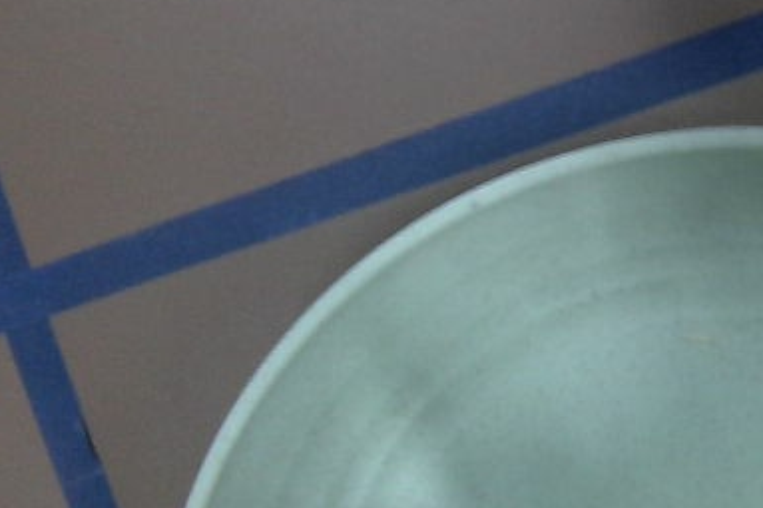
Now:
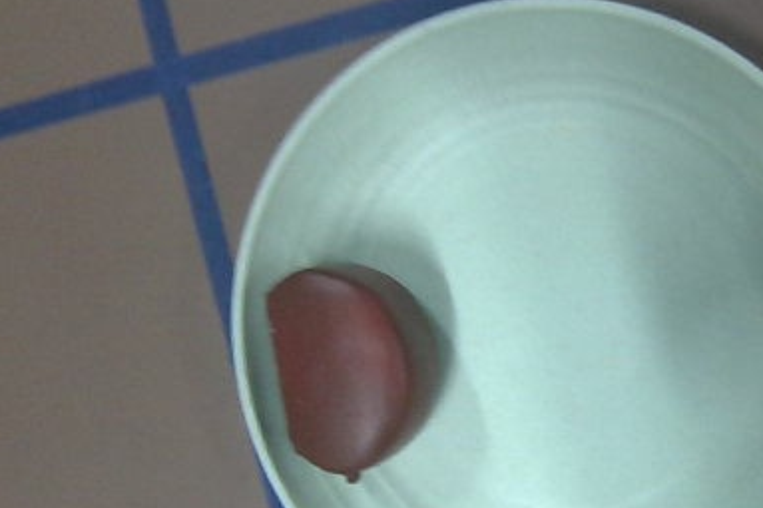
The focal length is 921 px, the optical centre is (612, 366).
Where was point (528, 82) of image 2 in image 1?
[634, 265]
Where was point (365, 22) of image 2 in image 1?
[341, 188]
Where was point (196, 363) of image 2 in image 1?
out of view
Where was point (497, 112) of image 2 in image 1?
[581, 316]
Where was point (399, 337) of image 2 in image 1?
out of view
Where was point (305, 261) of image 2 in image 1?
out of view
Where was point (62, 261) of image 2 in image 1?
out of view
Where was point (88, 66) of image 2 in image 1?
out of view
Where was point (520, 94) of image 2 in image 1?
[620, 285]
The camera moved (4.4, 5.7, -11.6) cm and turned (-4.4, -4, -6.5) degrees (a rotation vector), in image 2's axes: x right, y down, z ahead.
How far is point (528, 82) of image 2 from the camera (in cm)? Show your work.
Match in image 1: (634, 265)
Lens distortion: small
Corrected for the turn = (634, 265) rotated by (4.4, 4, 6.5) degrees = (715, 199)
Shift in x = 715 − 528 = 187 px
Pixels from centre = 715 − 612 = 103 px
Depth = (focal length × move right − pixels from centre × move ahead) ÷ shift = (921 × 4.4 − 103 × (-11.6)) ÷ 187 = (4052.4 − (-1194.8)) ÷ 187 = 5247.2 ÷ 187 = 28.1 cm
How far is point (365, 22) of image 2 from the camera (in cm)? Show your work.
Match in image 1: (341, 188)
Lens distortion: small
Corrected for the turn = (341, 188) rotated by (4.4, 4, 6.5) degrees = (431, 91)
Shift in y = 91 − 22 = 69 px
Pixels from centre = 91 − 366 = -275 px
Depth = (focal length × move down − pixels from centre × move ahead) ÷ shift = (921 × 5.7 − (-275) × (-11.6)) ÷ 69 = (5249.7 − 3190) ÷ 69 = 2059.7 ÷ 69 = 29.9 cm
